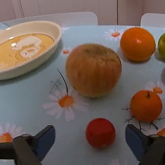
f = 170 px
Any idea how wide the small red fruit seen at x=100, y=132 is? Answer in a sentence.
The small red fruit seen at x=100, y=132 has a width of 31 mm.

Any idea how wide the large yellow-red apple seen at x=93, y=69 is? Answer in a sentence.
The large yellow-red apple seen at x=93, y=69 has a width of 69 mm.

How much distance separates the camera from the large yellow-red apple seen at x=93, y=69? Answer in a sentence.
Judging by eye, the large yellow-red apple seen at x=93, y=69 is 188 mm from the camera.

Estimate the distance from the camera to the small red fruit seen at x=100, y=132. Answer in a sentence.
The depth at the small red fruit seen at x=100, y=132 is 165 mm.

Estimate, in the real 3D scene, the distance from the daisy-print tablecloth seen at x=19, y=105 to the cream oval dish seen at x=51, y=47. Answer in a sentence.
Going straight from the daisy-print tablecloth seen at x=19, y=105 to the cream oval dish seen at x=51, y=47 covers 108 mm.

